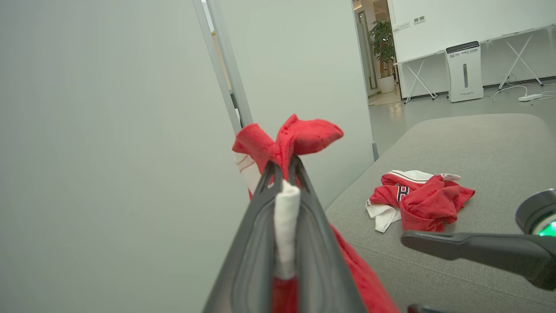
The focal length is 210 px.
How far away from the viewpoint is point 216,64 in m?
0.622

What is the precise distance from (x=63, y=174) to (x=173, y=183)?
21.5cm

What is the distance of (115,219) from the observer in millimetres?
460

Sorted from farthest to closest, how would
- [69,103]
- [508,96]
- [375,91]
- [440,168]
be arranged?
1. [375,91]
2. [508,96]
3. [440,168]
4. [69,103]

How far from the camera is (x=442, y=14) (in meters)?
2.397

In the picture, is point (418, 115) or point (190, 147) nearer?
point (190, 147)

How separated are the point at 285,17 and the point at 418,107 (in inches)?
105.29

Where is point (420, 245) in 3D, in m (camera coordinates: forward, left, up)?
(0.119, -0.081, -0.054)

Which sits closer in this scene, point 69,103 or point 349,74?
point 69,103

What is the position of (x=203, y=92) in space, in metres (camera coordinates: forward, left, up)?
(0.600, 0.210, 0.163)

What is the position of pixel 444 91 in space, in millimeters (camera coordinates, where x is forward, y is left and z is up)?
(2812, -2241, 802)

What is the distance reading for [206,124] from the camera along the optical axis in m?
0.610

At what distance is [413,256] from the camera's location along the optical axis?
0.385 m

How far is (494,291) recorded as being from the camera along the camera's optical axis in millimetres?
294

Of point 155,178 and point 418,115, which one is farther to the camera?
point 418,115

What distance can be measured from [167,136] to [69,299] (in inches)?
15.35

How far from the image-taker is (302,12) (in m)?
0.859

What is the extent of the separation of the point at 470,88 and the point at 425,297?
108.11 inches

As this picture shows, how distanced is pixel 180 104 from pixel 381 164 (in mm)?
648

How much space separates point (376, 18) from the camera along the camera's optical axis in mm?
3872

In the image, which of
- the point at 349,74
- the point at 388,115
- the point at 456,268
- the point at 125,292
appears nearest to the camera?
the point at 456,268

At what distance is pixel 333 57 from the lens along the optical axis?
101.8 cm

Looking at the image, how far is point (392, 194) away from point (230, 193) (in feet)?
1.465
